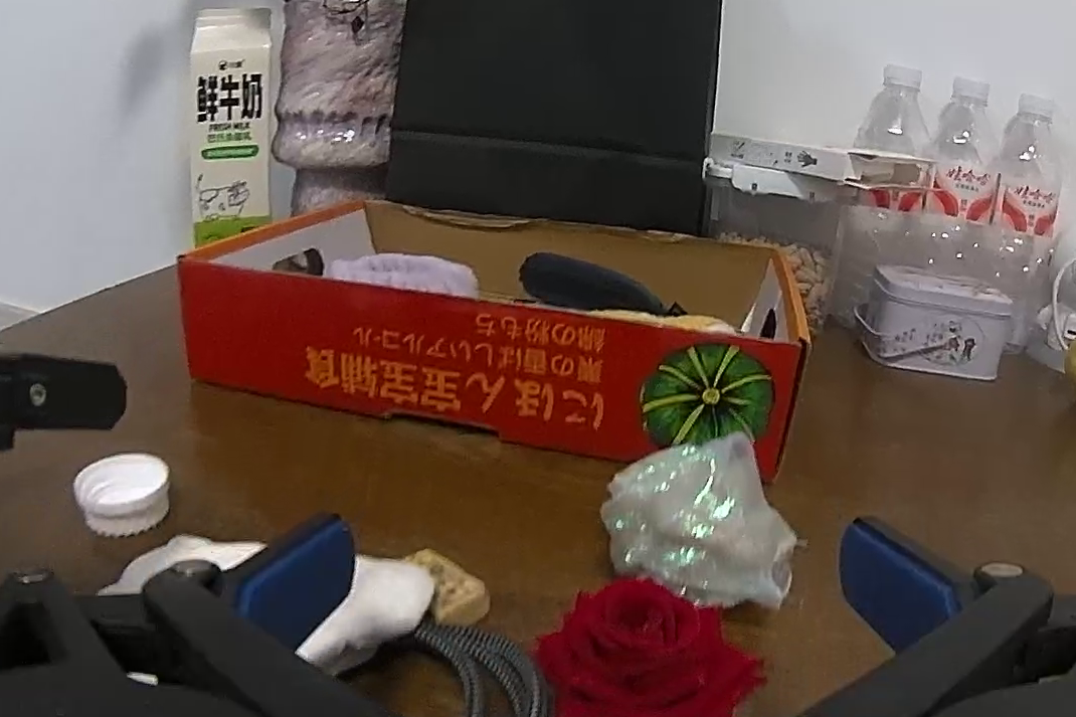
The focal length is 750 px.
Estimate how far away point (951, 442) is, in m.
0.401
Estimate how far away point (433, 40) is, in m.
0.549
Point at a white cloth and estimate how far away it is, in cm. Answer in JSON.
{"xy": [393, 593], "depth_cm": 20.0}
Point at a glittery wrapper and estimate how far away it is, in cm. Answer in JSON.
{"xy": [689, 521], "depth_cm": 21.7}
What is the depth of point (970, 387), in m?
0.493
